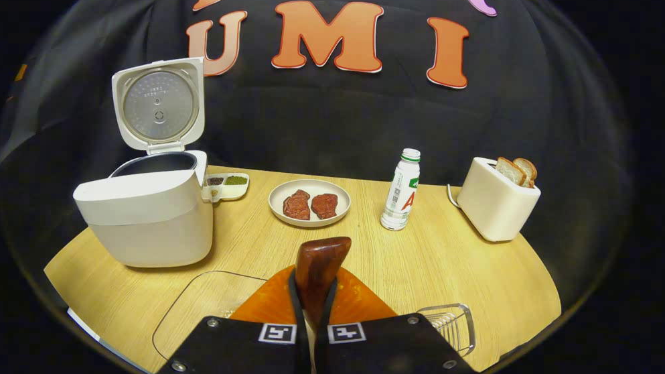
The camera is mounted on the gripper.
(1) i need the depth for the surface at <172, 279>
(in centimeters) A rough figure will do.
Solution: about 26 cm
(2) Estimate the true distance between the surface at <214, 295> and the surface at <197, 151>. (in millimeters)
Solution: about 361 mm
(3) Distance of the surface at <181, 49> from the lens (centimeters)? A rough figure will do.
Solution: about 55 cm
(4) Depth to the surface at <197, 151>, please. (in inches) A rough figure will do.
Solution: about 17 in
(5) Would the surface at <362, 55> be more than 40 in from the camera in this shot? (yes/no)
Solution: no
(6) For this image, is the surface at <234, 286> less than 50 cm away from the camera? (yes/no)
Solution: yes
